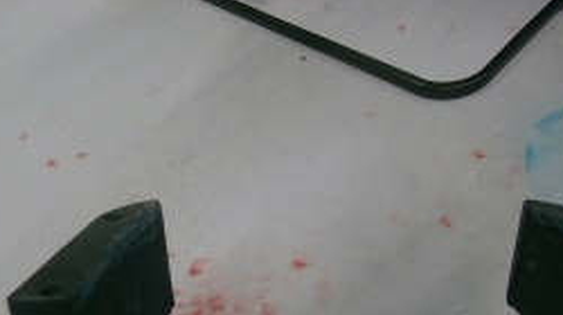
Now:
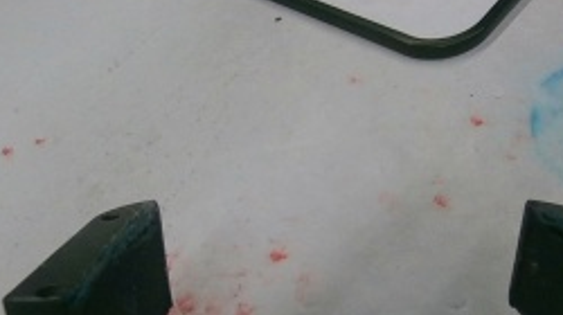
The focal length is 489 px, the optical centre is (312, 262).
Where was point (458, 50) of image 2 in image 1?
[463, 93]
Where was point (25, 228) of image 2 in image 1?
[68, 231]
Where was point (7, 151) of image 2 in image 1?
[52, 163]
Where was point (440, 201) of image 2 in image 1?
[445, 221]
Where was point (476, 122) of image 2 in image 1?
[478, 155]
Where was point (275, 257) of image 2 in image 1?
[298, 265]
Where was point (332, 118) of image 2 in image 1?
[350, 146]
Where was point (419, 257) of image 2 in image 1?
[427, 269]
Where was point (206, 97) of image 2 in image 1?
[236, 123]
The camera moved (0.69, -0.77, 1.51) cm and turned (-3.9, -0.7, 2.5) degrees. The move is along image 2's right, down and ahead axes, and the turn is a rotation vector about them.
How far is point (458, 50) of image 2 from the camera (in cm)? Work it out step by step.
In image 1: (463, 93)
Lens distortion: small
With the camera's turn undone = (463, 93) rotated by (3.9, 0.7, -2.5) degrees = (465, 47)
Parallax in x = 465 - 458 = 7 px, too small to triangulate
Estimated depth ≈ 15.0 cm
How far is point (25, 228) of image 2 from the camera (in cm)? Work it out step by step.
In image 1: (68, 231)
Lens distortion: small
With the camera's turn undone = (68, 231) rotated by (3.9, 0.7, -2.5) degrees = (72, 208)
Parallax in x = 72 - 25 = 47 px
Pixels from centre = 72 - 312 = -240 px
Depth = (focal length × move right - pixels from centre × move ahead) / parallax = (489 × 0.69 - (-240) × 1.51) / 47 = (337.41 - (-362.4)) / 47 = 699.81 / 47 = 14.9 cm
